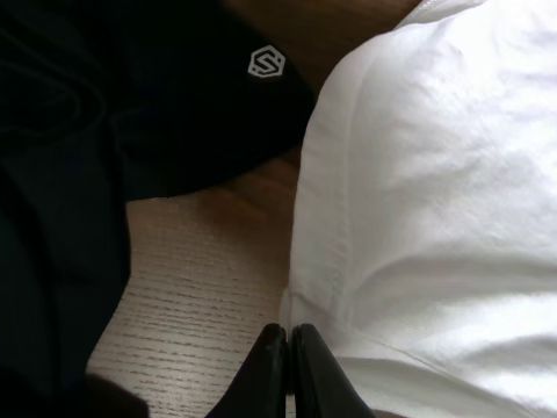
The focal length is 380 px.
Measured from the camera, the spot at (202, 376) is 20.1 cm away.
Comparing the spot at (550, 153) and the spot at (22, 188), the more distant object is the spot at (550, 153).
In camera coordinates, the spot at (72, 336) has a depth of 18.5 cm.
